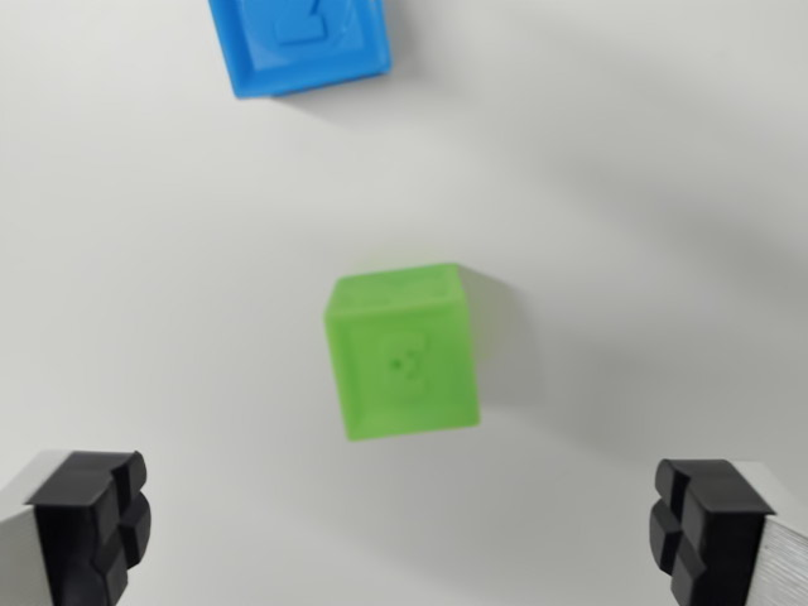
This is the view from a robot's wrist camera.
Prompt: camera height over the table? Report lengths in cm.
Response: 27.7

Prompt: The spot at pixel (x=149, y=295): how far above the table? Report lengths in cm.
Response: 0.0

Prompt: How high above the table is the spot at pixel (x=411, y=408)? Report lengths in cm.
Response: 5.2

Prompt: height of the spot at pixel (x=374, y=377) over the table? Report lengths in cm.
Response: 5.1

